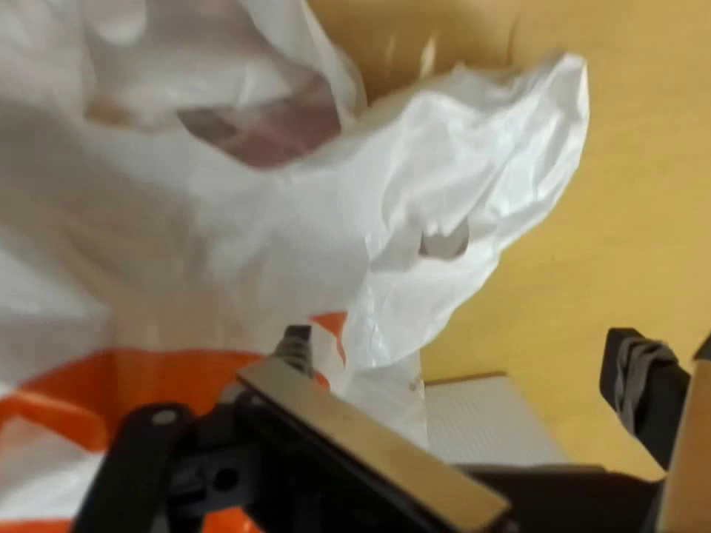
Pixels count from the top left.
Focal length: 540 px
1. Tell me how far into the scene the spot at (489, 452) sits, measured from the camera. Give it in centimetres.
I'd estimate 42.2 centimetres.
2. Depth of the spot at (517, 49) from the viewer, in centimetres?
Around 33.3 centimetres.
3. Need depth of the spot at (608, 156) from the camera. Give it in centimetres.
Close to 40.7 centimetres.
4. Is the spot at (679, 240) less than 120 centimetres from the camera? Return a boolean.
True
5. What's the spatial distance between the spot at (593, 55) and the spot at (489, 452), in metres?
I get 0.294 metres.
